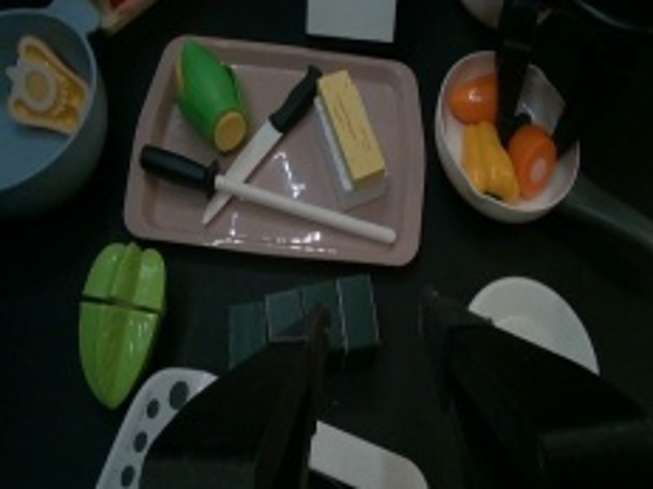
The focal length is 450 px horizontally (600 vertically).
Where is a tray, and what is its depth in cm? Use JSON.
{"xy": [156, 210], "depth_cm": 31.7}
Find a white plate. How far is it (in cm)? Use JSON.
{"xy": [527, 309], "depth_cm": 31.2}
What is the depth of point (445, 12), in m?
0.405
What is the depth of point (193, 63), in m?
0.314
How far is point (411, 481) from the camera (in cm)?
23.8
